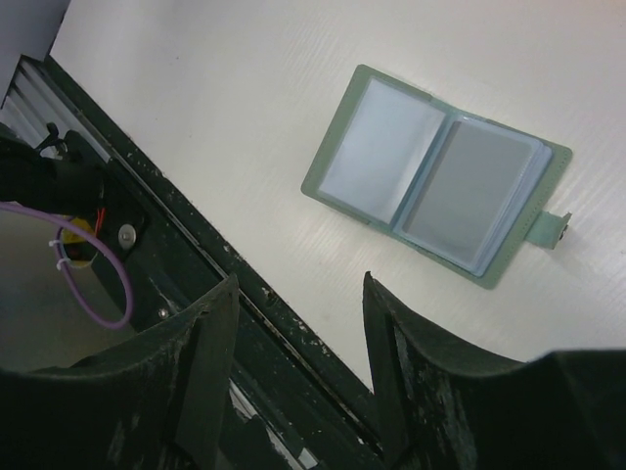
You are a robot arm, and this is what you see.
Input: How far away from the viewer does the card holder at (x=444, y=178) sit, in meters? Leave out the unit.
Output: 0.266
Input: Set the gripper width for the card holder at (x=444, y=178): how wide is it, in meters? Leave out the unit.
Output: 0.100
